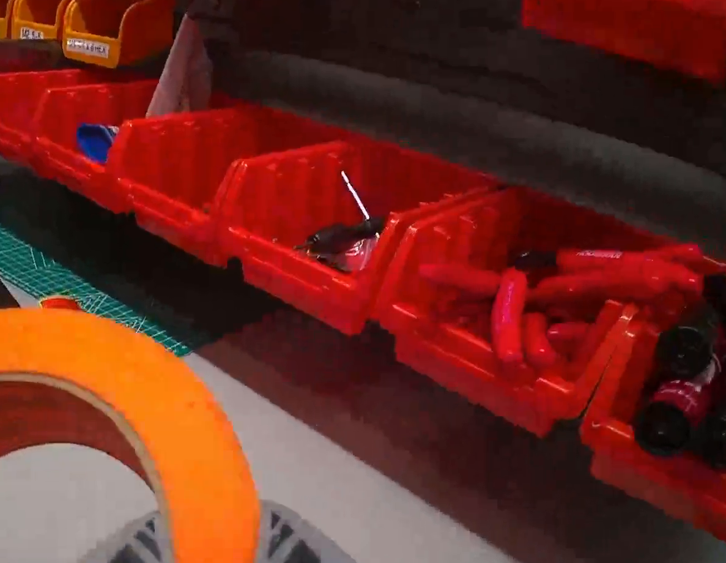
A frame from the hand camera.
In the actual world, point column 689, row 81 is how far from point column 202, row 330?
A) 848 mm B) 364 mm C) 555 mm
B
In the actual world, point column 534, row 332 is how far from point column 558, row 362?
18 mm.
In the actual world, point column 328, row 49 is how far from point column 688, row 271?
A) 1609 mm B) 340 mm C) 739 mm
B
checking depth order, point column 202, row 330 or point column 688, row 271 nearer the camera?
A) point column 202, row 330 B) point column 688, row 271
B
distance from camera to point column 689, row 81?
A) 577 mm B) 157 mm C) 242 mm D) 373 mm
D
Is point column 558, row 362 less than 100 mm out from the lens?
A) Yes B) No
B
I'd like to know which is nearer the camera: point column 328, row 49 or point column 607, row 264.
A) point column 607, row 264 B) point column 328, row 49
A
